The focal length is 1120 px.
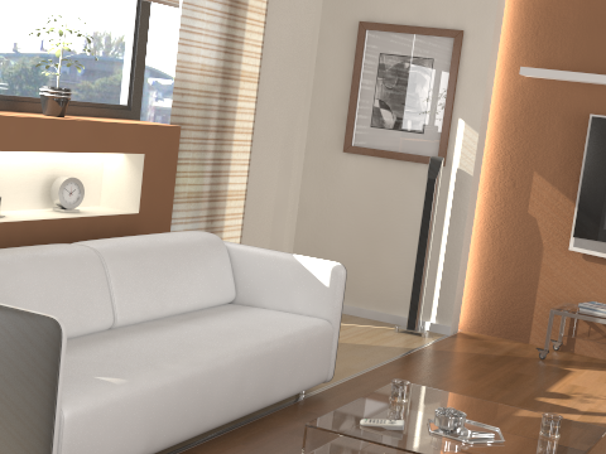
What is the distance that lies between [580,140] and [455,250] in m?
1.07

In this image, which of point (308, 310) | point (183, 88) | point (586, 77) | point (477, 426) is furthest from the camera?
point (586, 77)

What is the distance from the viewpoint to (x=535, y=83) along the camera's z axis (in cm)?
736

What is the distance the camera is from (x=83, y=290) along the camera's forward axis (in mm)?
4574

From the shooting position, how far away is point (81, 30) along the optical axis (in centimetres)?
582

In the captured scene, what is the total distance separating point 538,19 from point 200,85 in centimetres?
237

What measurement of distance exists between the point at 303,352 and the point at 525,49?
318 cm

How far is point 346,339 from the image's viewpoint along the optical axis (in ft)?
22.6

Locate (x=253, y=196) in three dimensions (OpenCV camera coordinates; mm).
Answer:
(-322, -198, 7256)

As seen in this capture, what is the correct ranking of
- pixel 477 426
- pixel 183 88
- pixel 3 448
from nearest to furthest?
pixel 3 448 → pixel 477 426 → pixel 183 88

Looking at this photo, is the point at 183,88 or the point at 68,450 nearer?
the point at 68,450

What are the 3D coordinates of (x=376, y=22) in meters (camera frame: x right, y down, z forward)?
(0.50, -1.37, 7.56)

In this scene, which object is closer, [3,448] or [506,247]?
[3,448]

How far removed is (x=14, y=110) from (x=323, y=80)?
2844 mm

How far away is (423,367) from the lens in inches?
251

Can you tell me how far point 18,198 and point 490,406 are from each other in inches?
97.8

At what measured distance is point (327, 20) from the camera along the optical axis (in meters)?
7.72

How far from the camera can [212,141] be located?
6655 mm

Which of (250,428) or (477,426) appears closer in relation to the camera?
(477,426)

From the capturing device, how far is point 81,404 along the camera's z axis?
3654 mm

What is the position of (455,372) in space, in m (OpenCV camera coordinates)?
(0.87, 0.83, 6.34)

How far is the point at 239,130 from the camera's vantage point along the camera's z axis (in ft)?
22.7

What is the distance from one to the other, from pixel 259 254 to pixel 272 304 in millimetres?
262
